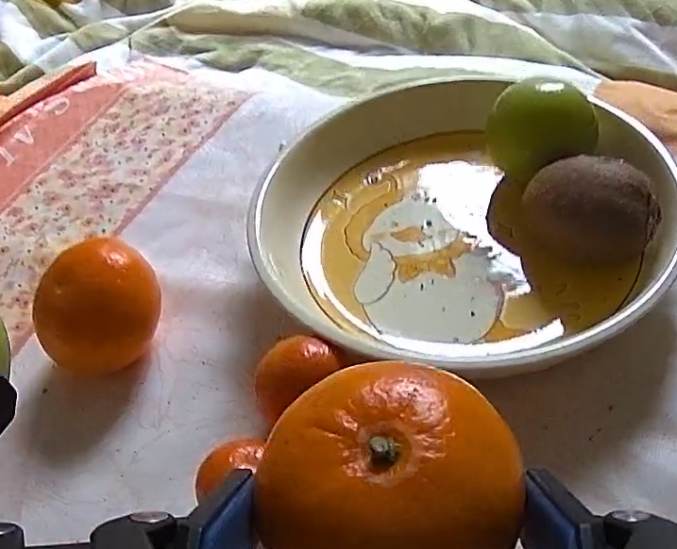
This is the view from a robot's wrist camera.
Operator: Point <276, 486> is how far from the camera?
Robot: 122 mm.
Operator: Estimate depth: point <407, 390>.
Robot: 128 mm.
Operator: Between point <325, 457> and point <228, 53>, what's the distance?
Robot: 894 mm.
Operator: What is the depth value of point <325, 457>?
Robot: 120 mm.
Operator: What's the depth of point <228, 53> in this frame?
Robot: 934 mm.
